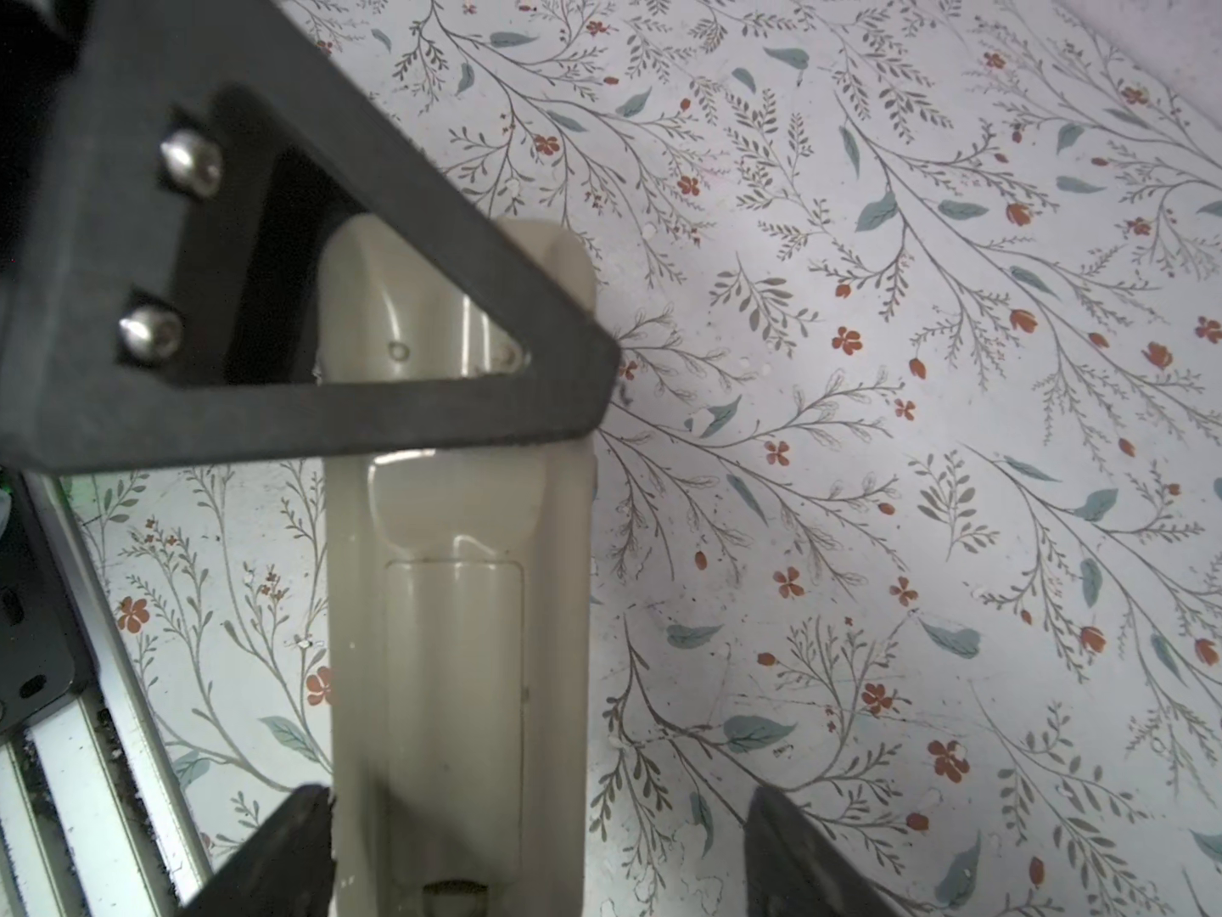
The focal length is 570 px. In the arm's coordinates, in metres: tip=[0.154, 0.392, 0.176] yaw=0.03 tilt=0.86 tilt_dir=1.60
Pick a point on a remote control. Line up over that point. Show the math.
Remote control: at (458, 660)
Going straight down, the gripper lands at: (532, 818)
Error right in the image ~ -0.012 m
Error up in the image ~ 0.022 m
Image right, in the arm's axes = (cos(yaw), sin(yaw)) = (cos(0.03), sin(0.03)) = (1.000, 0.030)
Image up, in the arm's axes = (-sin(yaw), cos(yaw)) = (-0.030, 1.000)
Move = error right * image right + error up * image up = -0.012 * (1.000, 0.030) + 0.022 * (-0.030, 1.000) = (-0.013, 0.022) m
New position = tip + move = (0.154, 0.392) + (-0.013, 0.022) = (0.141, 0.414) m
Length of the move = sqrt((-0.013)**2 + 0.022**2) = 0.026 m
Lined up already (within 0.02 m)? 0.026 >= 0.02, so no
